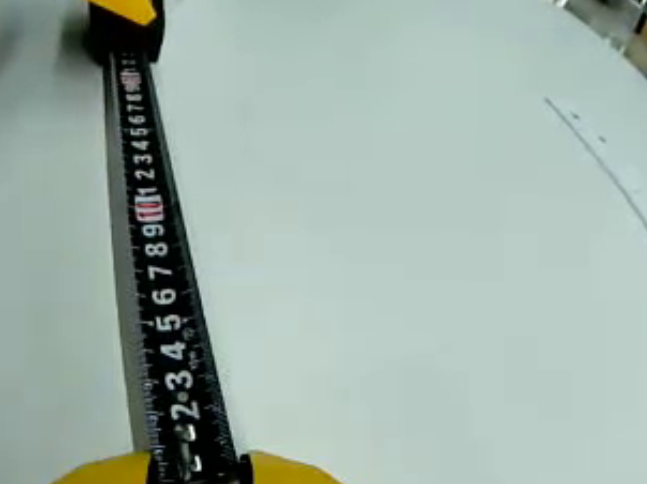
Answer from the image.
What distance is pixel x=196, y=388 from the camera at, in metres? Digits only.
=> 0.123
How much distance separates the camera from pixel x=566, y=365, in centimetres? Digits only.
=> 19.5
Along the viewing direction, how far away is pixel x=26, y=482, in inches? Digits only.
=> 4.0
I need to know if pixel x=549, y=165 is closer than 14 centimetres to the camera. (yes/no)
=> no
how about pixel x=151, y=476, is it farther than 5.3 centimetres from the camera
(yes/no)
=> yes
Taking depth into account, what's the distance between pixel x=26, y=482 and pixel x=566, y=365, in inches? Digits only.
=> 9.0
